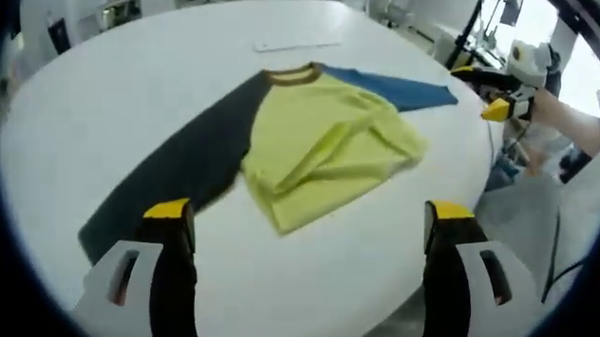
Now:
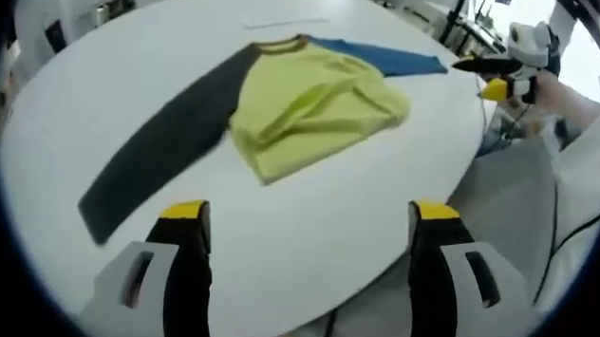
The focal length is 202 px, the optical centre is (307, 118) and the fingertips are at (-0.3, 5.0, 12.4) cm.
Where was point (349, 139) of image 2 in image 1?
[367, 184]
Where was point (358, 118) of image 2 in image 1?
[376, 161]
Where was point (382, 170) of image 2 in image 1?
[398, 215]
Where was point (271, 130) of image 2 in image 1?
[288, 179]
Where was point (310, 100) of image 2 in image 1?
[328, 142]
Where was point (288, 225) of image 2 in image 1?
[305, 275]
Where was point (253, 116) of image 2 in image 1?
[269, 161]
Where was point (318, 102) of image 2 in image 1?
[336, 144]
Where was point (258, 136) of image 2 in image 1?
[275, 186]
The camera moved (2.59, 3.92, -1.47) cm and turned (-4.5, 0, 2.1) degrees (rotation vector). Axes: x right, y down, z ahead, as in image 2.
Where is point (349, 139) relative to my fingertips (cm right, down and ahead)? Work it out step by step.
Match in image 1: (367, 184)
Lens distortion: too large to triangulate
Estimated depth ≈ 28.5 cm
Right of the camera = (x − centre x) × depth ÷ focal length = (349 − 307) × 28.5 ÷ 202 = 5.9 cm
Down from the camera = (y − centre y) × depth ÷ focal length = (139 − 118) × 28.5 ÷ 202 = 3.0 cm
From the fingertips = (right, down, depth) − fingertips = (5.9, 3.0, 28.5) − (-0.3, 5.0, 12.4) = (6.2, -2.0, 16.1) cm
Between the fingers? no
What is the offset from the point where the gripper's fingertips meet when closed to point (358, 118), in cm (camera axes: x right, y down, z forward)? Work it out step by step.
Match in image 1: (376, 161)
Lens distortion: too large to triangulate
Estimated depth ≈ 30.1 cm
Right of the camera = (x − centre x) × depth ÷ focal length = (358 − 307) × 30.1 ÷ 202 = 7.6 cm
Down from the camera = (y − centre y) × depth ÷ focal length = (118 − 118) × 30.1 ÷ 202 = 0.0 cm
From the fingertips = (right, down, depth) − fingertips = (7.6, 0.0, 30.1) − (-0.3, 5.0, 12.4) = (7.9, -5.0, 17.7) cm
Between the fingers? no
